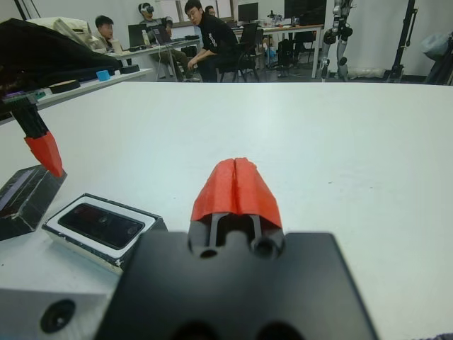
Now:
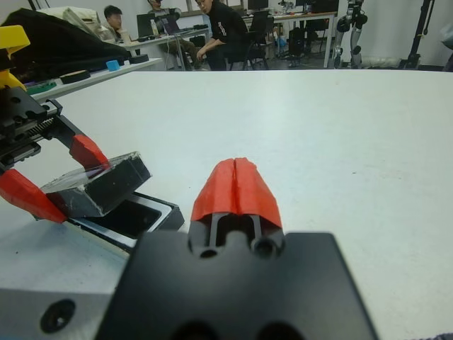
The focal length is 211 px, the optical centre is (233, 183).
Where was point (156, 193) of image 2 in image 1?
[141, 204]
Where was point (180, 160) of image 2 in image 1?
[166, 171]
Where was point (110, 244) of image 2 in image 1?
[94, 255]
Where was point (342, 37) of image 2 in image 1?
[328, 49]
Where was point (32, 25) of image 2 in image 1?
[22, 35]
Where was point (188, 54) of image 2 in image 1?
[180, 64]
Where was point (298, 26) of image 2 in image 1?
[287, 38]
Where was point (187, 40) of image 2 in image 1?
[179, 50]
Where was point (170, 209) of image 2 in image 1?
[154, 220]
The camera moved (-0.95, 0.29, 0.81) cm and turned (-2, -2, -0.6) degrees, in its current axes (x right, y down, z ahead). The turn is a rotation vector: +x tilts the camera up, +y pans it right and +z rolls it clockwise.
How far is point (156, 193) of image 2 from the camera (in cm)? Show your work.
Match in image 1: (141, 204)
Lens distortion: small
Without the rotation = (141, 204) rotated by (2, 2, 0.6) degrees = (150, 195)
Shift in x = 150 - 156 = -6 px, too small to triangulate
Depth: about 22.4 cm
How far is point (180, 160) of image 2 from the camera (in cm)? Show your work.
Match in image 1: (166, 171)
Lens distortion: small
Without the rotation = (166, 171) rotated by (2, 2, 0.6) degrees = (174, 163)
Shift in x = 174 - 180 = -6 px, too small to triangulate
Depth: about 27.2 cm
